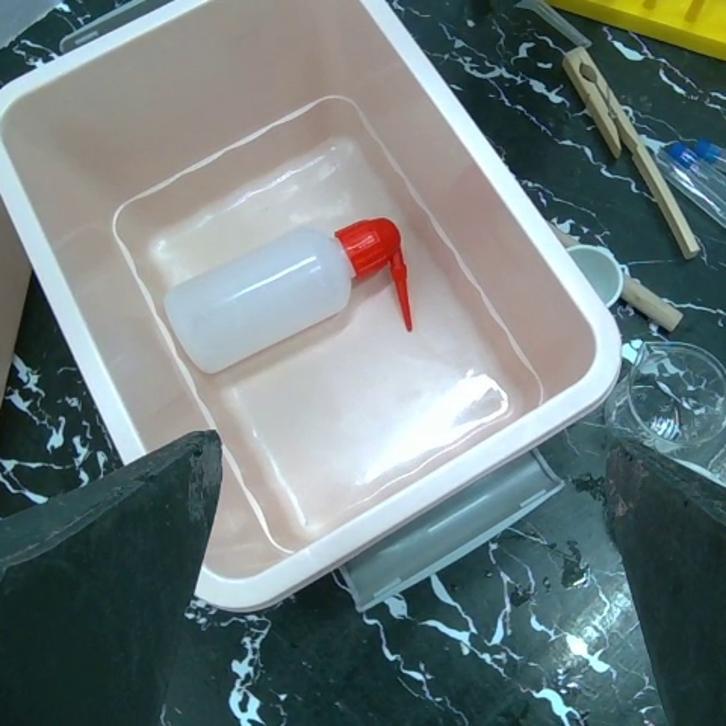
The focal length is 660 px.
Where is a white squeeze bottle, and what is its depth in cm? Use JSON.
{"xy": [262, 295], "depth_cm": 39.5}
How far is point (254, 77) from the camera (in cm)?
39.5
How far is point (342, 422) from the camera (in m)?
0.42
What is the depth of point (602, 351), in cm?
28.0
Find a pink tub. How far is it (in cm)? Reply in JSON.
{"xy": [20, 106], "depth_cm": 32.7}
